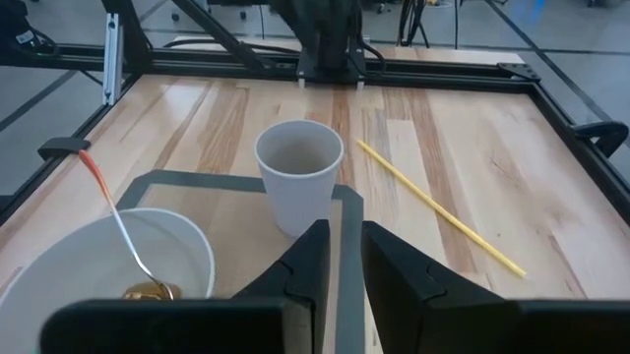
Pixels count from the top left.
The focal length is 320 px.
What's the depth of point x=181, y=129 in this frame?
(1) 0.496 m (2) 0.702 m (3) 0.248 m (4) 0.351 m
(1)

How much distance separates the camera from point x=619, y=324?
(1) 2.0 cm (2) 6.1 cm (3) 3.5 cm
(3)

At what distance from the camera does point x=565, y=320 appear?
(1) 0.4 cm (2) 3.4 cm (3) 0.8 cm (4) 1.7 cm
(2)

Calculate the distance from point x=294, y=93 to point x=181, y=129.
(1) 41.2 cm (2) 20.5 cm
(2)

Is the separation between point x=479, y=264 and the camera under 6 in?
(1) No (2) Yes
(1)

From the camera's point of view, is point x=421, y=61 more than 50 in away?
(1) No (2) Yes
(1)

